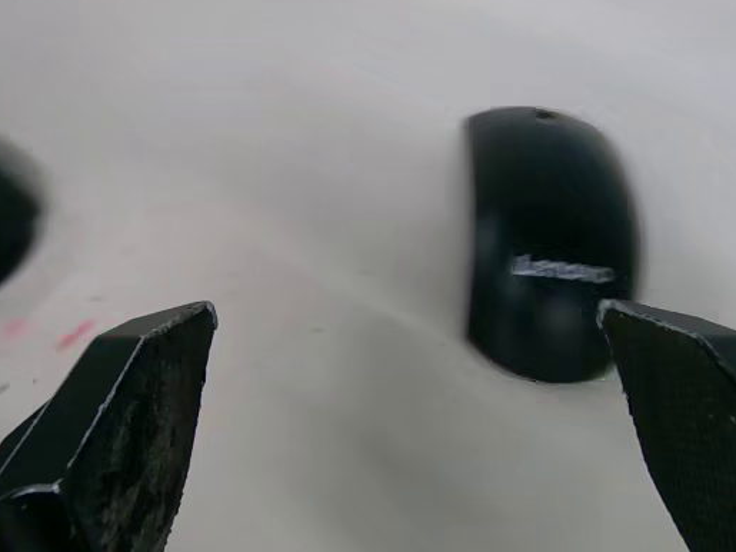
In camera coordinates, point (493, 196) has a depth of 7in.
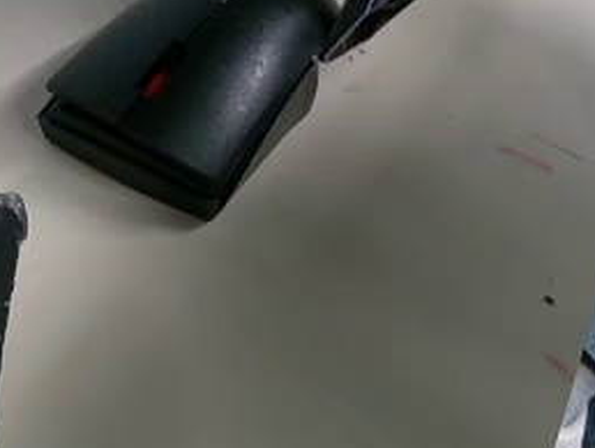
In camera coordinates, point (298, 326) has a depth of 9in.
